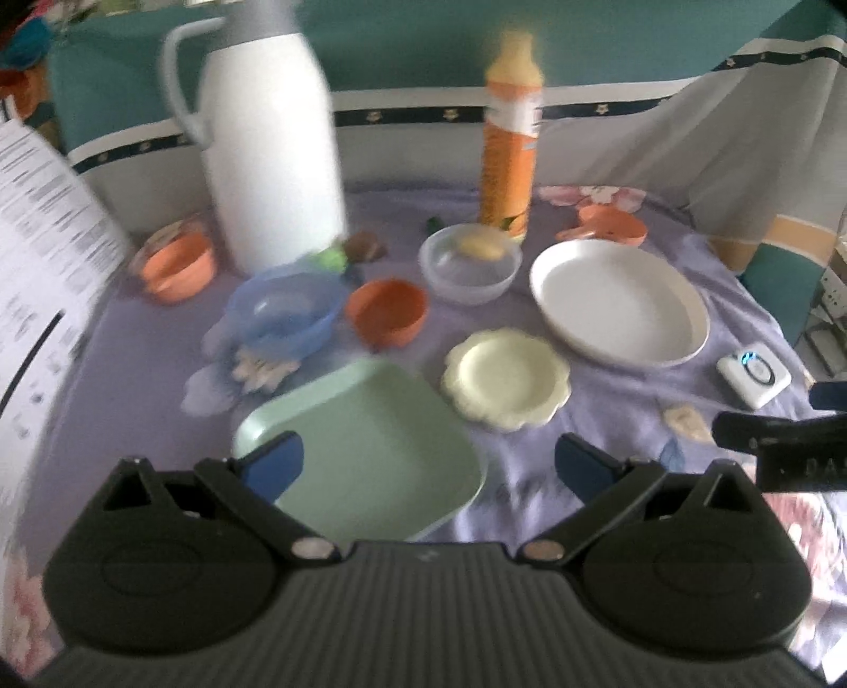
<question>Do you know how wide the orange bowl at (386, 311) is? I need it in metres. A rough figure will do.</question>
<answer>I'd say 0.07 metres.</answer>
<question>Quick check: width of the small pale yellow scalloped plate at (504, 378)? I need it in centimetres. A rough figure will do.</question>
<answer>10 centimetres wide.</answer>
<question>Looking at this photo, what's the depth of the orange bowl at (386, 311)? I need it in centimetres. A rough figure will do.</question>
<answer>The orange bowl at (386, 311) sits about 34 centimetres away.</answer>
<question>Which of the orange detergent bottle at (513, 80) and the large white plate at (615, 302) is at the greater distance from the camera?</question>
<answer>Probably the large white plate.</answer>
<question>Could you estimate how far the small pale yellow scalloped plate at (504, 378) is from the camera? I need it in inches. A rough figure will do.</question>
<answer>About 12 inches from the camera.</answer>
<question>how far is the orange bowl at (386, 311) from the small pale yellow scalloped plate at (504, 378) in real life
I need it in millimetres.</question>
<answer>About 117 millimetres apart.</answer>
